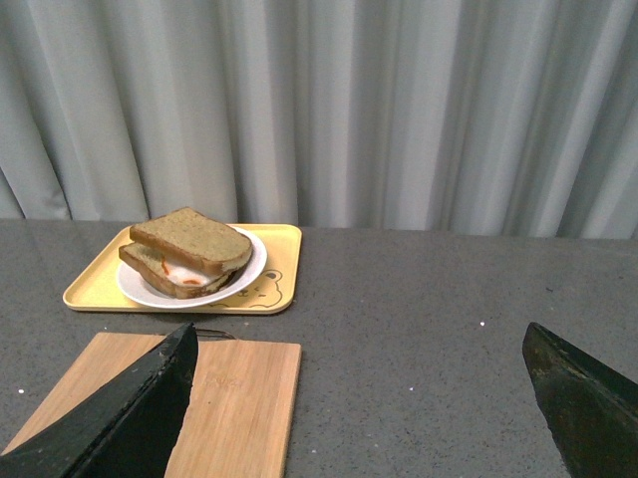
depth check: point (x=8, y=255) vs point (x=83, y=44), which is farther point (x=8, y=255)
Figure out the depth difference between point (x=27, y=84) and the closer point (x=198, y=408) approximately 26.1 cm
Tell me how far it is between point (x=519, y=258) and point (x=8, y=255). approximately 83.4 cm
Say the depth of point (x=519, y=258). approximately 62.8 cm
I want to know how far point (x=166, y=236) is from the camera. approximately 52.8 cm
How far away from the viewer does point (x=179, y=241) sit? approximately 52.4 cm
